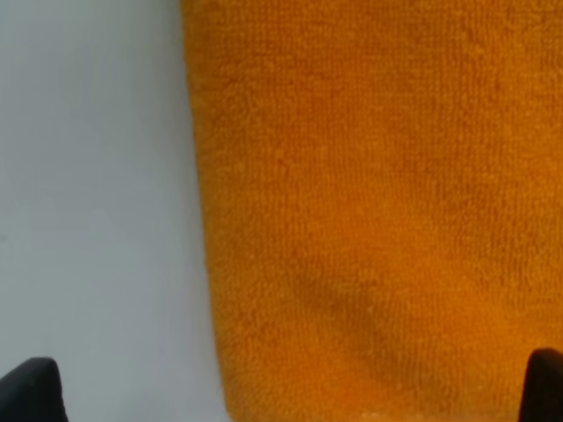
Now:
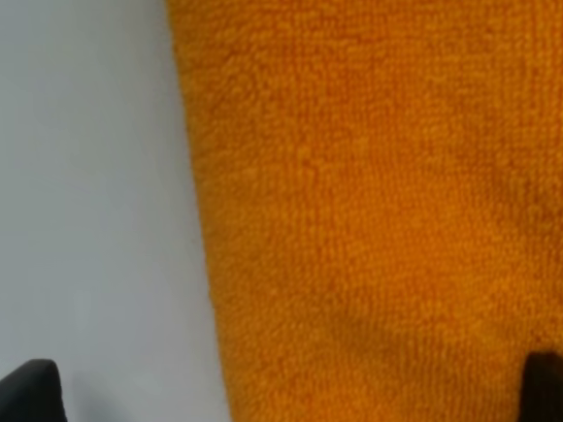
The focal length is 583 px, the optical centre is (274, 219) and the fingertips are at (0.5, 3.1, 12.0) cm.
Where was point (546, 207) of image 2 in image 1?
[451, 202]
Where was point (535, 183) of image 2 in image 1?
[443, 184]
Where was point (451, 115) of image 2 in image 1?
[386, 134]
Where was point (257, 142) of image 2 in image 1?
[246, 144]
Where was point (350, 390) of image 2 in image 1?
[306, 338]
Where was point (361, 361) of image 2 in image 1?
[315, 315]
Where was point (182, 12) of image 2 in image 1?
[195, 51]
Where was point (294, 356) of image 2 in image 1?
[264, 308]
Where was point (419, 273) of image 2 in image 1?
[360, 247]
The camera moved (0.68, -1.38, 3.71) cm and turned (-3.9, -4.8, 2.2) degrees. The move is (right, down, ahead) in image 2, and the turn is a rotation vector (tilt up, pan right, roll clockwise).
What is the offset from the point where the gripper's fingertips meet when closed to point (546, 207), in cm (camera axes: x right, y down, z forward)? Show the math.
In image 1: (451, 202)
Lens distortion: small
Without the rotation = (451, 202) rotated by (3.9, 4.8, -2.2) degrees = (505, 153)
Disparity in y = 153 - 207 = -54 px
Pixels from centre = 153 - 219 = -66 px
Depth = (focal length * move down - pixels from centre * move ahead) / disparity = (583 * (-1.38) - (-66) * 3.71) / (-54) = (-804.54 - (-244.86)) / (-54) = -559.68 / (-54) = 10.4 cm
Right of the camera = (x - centre x) * depth / focal length = (546 - 274) * 10.4 / 583 = 4.9 cm
Down from the camera = (y - centre y) * depth / focal length = (207 - 219) * 10.4 / 583 = -0.2 cm
Offset = (right, down, depth) - fingertips = (4.9, -0.2, 10.4) - (0.5, 3.1, 12.0) = (4.4, -3.3, -1.6) cm
Between the fingers? no
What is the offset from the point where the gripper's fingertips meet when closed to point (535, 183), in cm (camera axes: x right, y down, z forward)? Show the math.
In image 1: (443, 184)
Lens distortion: small
Without the rotation = (443, 184) rotated by (3.9, 4.8, -2.2) degrees = (496, 135)
Disparity in y = 135 - 183 = -48 px
Pixels from centre = 135 - 219 = -84 px
Depth = (focal length * move down - pixels from centre * move ahead) / disparity = (583 * (-1.38) - (-84) * 3.71) / (-48) = (-804.54 - (-311.64)) / (-48) = -492.9 / (-48) = 10.3 cm
Right of the camera = (x - centre x) * depth / focal length = (535 - 274) * 10.3 / 583 = 4.6 cm
Down from the camera = (y - centre y) * depth / focal length = (183 - 219) * 10.3 / 583 = -0.6 cm
Offset = (right, down, depth) - fingertips = (4.6, -0.6, 10.3) - (0.5, 3.1, 12.0) = (4.1, -3.7, -1.7) cm
Between the fingers? no
